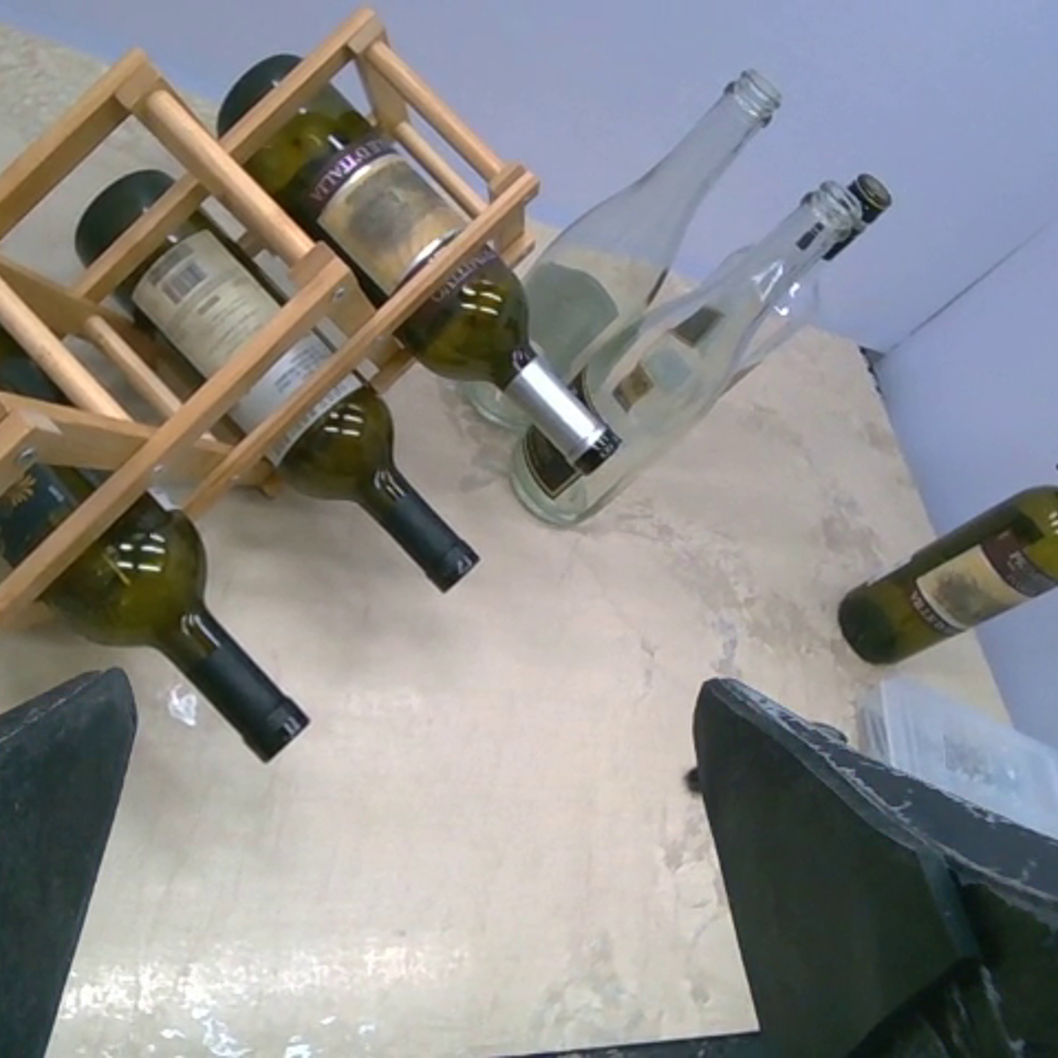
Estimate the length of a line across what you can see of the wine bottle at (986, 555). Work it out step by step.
Physical size ≈ 7.1 cm
Edge pixels: (970, 522), (1012, 606)
Size in pixels = sqrt((1012 - 970)^2 + (606 - 522)^2) = 94 px
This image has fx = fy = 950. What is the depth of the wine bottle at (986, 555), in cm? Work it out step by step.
Depth = focal length * physical size / size in pixels = 950 * 7.1 / 94 = 71.8 cm
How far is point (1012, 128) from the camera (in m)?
0.89
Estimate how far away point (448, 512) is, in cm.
67.5
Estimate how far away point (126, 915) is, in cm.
44.9
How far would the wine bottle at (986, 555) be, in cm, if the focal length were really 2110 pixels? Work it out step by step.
Depth = focal length * physical size / size in pixels = 2110 * 7.1 / 94 = 159.4 cm
